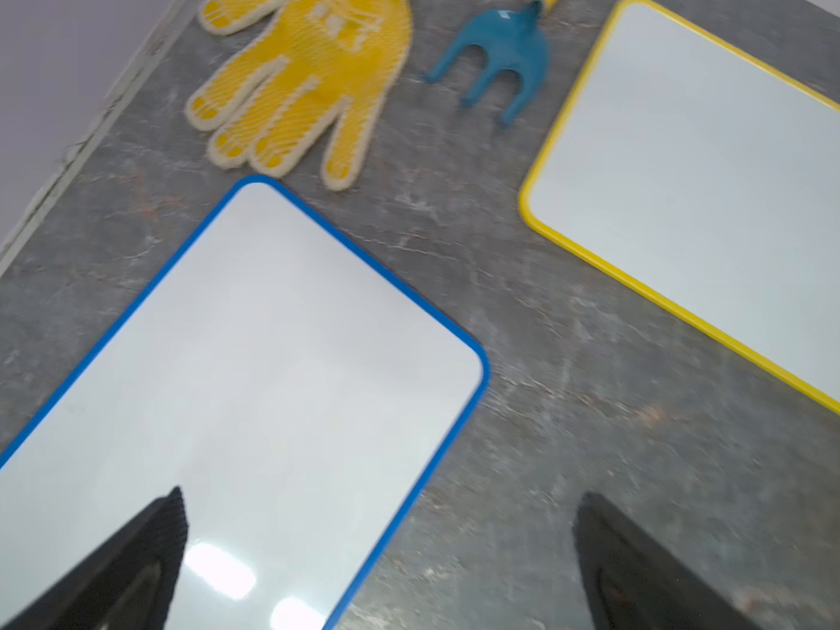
Suppose the camera were aimed squarely at the blue hand rake. Which way, right or left, should it pan to center the yellow glove? left
If you packed items into a bag while scanning the picture left to right, would the yellow glove go in after the blue hand rake? no
